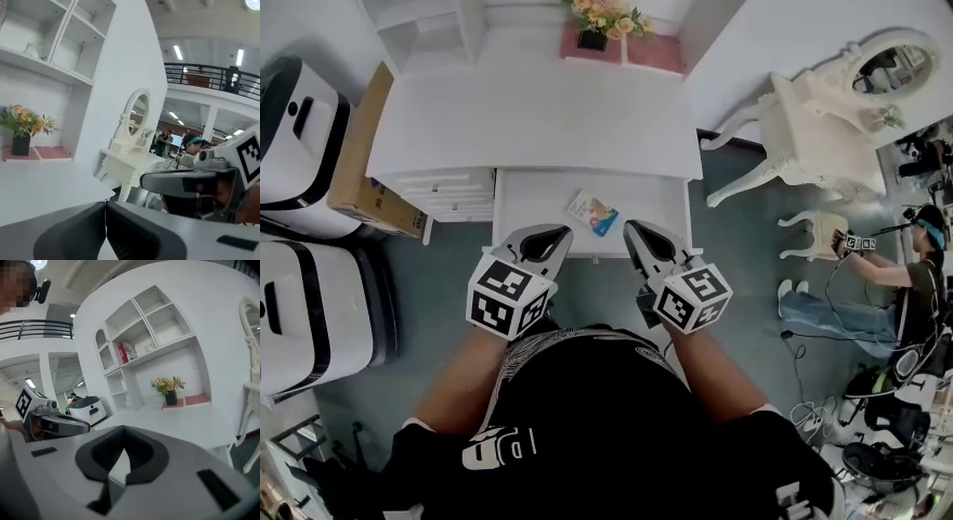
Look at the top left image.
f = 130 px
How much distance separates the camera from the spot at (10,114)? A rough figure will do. 0.49 m
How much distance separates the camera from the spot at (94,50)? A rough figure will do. 0.76 m
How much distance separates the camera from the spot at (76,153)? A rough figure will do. 0.77 m
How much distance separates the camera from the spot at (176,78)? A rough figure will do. 4.62 m
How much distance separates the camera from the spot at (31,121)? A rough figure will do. 0.44 m
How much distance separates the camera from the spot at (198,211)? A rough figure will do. 0.16 m
